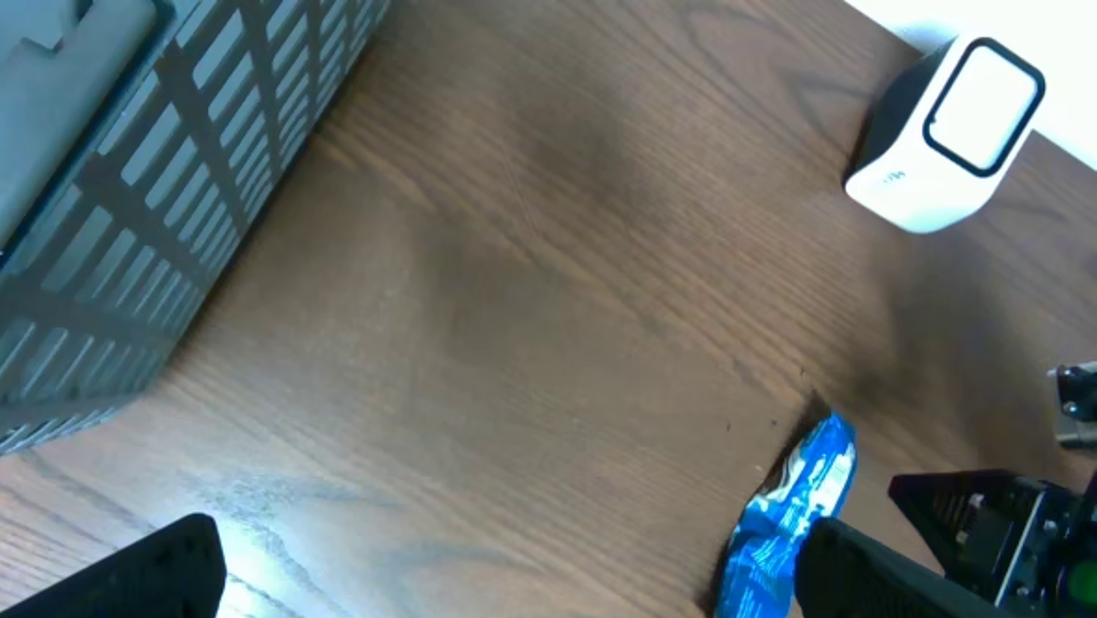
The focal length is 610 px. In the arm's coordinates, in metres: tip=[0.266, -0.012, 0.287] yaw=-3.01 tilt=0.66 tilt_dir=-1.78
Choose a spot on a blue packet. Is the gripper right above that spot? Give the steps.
Blue packet: pixel (781, 514)
Spot straight below the gripper: (384, 460)
Error right in the image ≈ 0.274 m
Error up in the image ≈ -0.038 m
Image right, in the arm's axes = (cos(yaw), sin(yaw)) = (cos(-3.01), sin(-3.01)) = (-0.991, -0.131)
Image up, in the arm's axes = (-sin(yaw), cos(yaw)) = (0.131, -0.991)
Move = error right · image right + error up · image up = 0.274 · (-0.991, -0.131) + (-0.038) · (0.131, -0.991) = (-0.277, 0.002) m
Target = tip + move = (0.266, -0.012) + (-0.277, 0.002) = (-0.011, -0.010) m
Length of the move = √((-0.277)² + 0.002²) = 0.277 m
Lined up (within 0.02 m)? 0.277 ≥ 0.02, so no
